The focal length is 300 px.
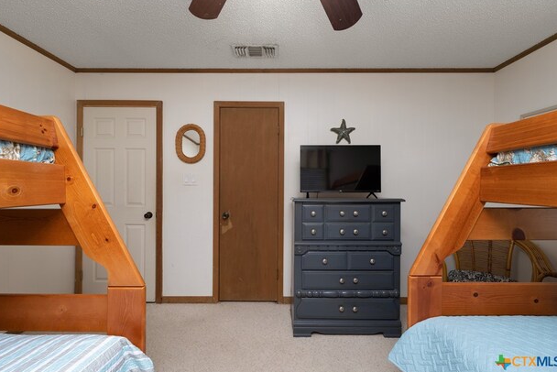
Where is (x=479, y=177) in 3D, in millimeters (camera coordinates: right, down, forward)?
(921, -40, 1378)

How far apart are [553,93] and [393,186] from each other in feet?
4.90

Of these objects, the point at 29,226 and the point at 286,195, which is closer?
the point at 29,226

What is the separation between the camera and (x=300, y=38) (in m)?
2.53

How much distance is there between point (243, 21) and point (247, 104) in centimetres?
102

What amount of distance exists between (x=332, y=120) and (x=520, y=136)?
214cm

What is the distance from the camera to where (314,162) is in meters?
2.93

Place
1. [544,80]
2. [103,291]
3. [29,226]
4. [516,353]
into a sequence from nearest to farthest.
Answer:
[516,353]
[29,226]
[544,80]
[103,291]

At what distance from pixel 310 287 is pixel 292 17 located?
2.15m

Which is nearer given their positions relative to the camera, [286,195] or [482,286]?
[482,286]

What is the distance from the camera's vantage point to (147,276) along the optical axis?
3.23 metres

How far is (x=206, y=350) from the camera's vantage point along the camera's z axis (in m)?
2.34

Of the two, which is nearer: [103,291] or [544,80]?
[544,80]

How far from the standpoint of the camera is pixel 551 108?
8.19 ft

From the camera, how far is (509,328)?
49.6 inches

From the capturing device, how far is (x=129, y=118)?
3239 mm

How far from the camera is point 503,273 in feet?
9.25

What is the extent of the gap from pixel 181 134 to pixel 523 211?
292 cm

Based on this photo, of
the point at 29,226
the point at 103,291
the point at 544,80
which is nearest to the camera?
the point at 29,226

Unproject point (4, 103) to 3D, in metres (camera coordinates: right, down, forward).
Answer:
(-2.16, -0.65, 2.40)

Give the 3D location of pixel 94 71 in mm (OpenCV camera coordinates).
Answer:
(-1958, -1218, 3235)

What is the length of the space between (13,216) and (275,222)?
2.21 m

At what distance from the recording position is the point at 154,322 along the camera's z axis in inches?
110
